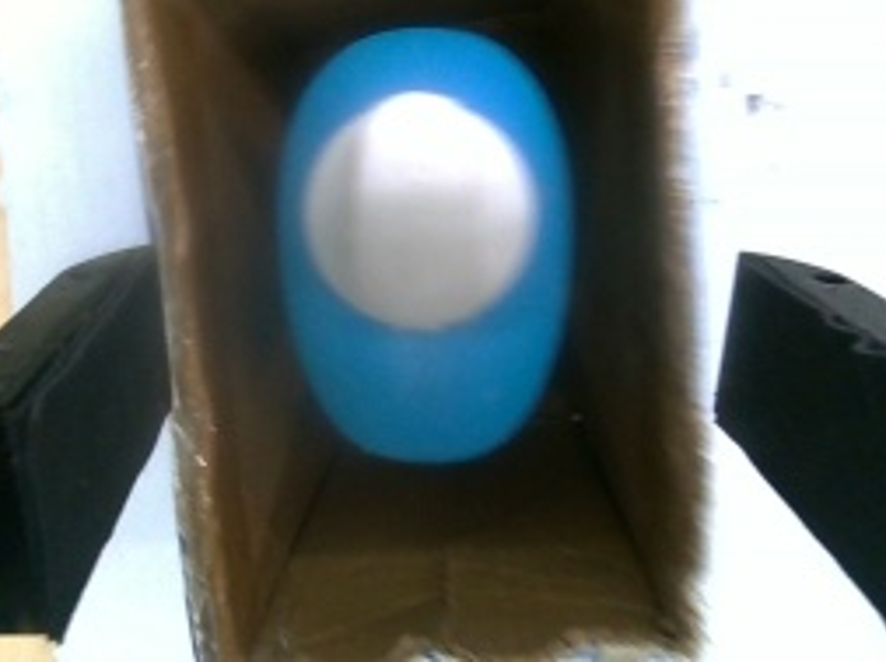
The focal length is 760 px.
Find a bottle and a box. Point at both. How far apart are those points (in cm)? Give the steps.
Bottle: at (421, 348), depth ≈ 12.3 cm
Box: at (222, 257), depth ≈ 16.8 cm
Gap in the image plane ≈ 4.3 cm
Depth gap = 16.8 - 12.3 = 4.5 cm
Distance = sqrt(gap in the image plane^2 + depth gap^2) = sqrt(4.3^2 + 4.5^2) = 6.2 cm
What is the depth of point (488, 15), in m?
0.262
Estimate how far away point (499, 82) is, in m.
0.129
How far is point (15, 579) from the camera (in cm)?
6.8
